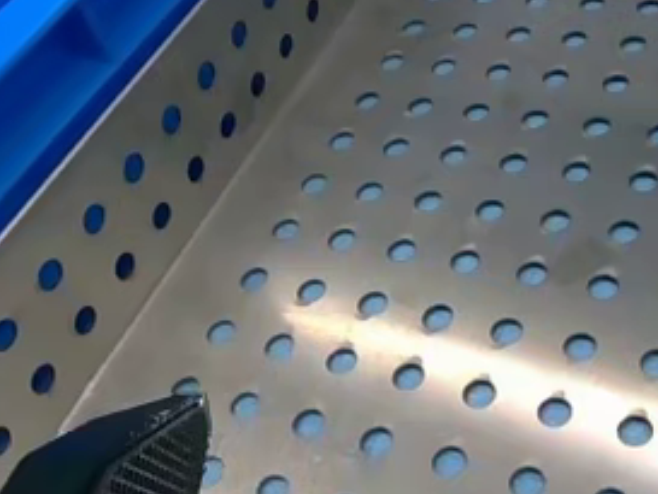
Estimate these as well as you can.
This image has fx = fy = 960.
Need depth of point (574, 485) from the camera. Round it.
about 7 inches
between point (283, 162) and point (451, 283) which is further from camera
point (283, 162)
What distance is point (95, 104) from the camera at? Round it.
about 9 inches
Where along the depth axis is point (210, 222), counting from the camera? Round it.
about 10 inches
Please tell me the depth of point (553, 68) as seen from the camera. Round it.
about 11 inches
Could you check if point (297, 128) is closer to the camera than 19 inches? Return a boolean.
true
